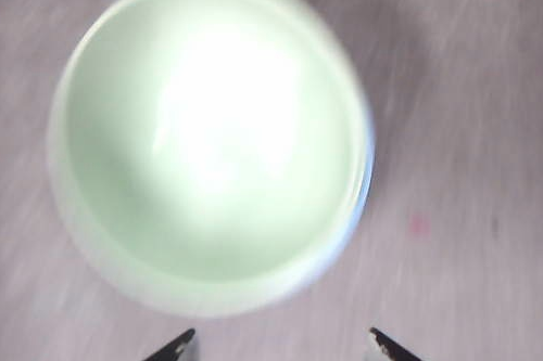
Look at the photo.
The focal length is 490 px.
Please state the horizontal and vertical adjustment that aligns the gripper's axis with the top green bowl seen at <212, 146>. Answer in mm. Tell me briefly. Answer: Move 41 mm left and 24 mm up.
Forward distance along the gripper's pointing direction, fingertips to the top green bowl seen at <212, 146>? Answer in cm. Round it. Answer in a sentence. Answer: Ignoring sideways offset, the top green bowl seen at <212, 146> is ahead of the fingertips along the gripper's pointing direction by 17 cm.
